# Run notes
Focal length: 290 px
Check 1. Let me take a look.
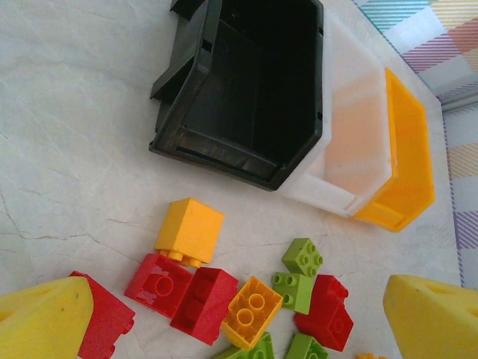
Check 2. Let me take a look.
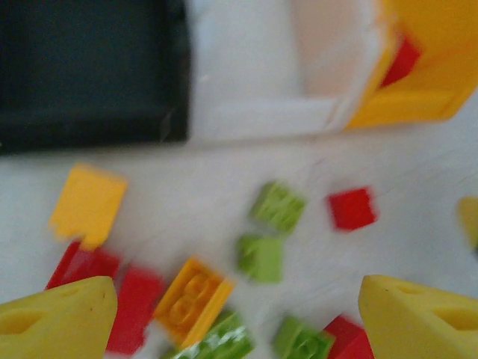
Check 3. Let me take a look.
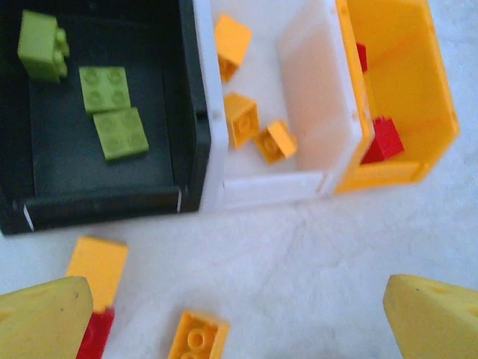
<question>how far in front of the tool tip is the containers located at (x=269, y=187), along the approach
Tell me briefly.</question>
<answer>Approximately 13.4 centimetres.</answer>
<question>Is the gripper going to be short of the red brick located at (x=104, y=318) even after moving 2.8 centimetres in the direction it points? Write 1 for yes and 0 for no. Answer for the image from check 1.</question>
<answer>1</answer>
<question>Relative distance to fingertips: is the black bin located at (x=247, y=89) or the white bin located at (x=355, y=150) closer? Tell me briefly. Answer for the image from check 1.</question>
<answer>Nearer: the black bin</answer>
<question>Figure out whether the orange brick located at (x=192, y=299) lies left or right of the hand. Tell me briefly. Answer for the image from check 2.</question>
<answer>My answer: left.</answer>
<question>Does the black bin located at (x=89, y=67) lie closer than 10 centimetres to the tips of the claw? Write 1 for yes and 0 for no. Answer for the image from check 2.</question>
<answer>0</answer>
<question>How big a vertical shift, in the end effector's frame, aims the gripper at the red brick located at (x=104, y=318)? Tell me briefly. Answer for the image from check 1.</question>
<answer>That's 6.7 centimetres down, gripper frame.</answer>
